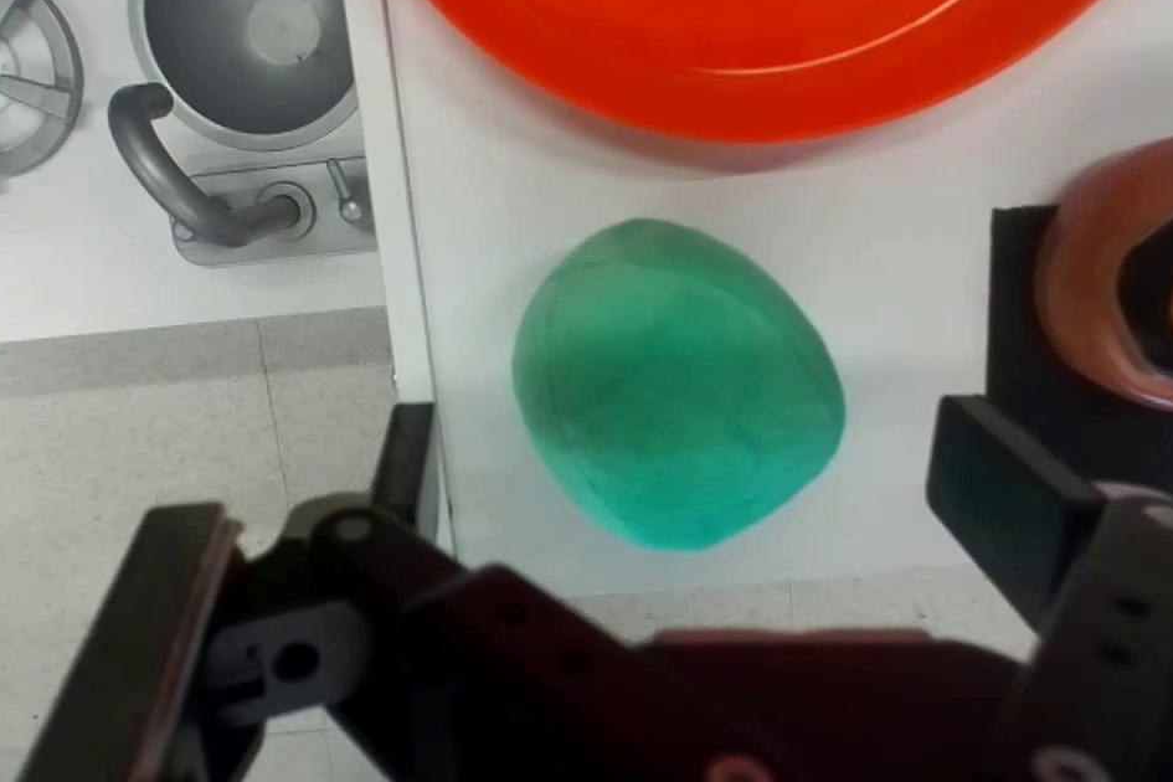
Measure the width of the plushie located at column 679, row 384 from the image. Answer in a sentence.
The plushie located at column 679, row 384 measures 2.3 inches across.

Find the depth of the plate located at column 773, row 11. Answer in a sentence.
In camera coordinates, the plate located at column 773, row 11 has a depth of 7.7 inches.

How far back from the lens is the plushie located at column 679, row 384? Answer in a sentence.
The range from the camera to the plushie located at column 679, row 384 is 6.5 inches.

